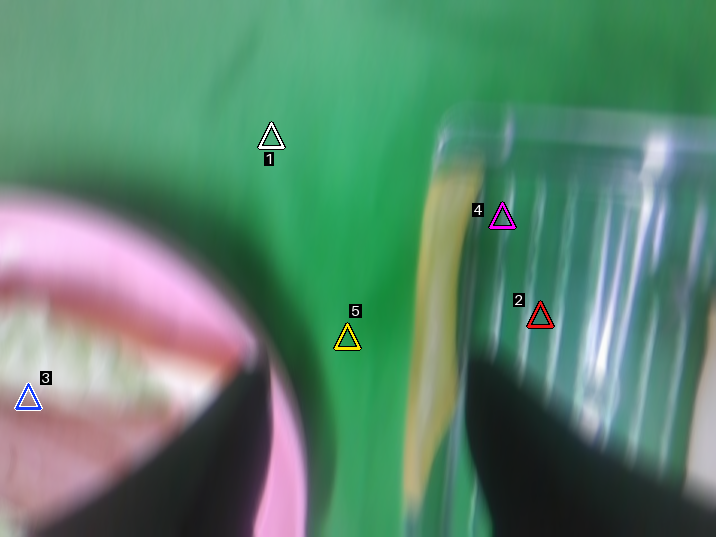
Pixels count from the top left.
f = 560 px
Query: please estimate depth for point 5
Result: 227 millimetres
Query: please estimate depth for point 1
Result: 220 millimetres
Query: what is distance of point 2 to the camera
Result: 216 millimetres
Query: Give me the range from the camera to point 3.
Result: 217 millimetres
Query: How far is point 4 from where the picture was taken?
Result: 213 millimetres
